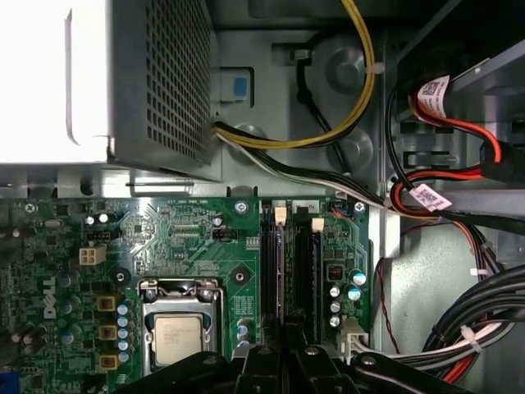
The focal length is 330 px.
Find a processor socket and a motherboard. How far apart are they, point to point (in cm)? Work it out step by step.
Processor socket: at (183, 309), depth ≈ 19.8 cm
Motherboard: at (119, 287), depth ≈ 20.3 cm
Offset across the image ≈ 4.3 cm
Depth offset = 20.3 - 19.8 = 0.5 cm
Distance = √(offset across the image² + depth offset²) = √(4.3² + 0.5²) = 4.3 cm
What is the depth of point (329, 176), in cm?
19.8
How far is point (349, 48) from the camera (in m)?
0.21
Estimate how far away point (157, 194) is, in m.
0.21
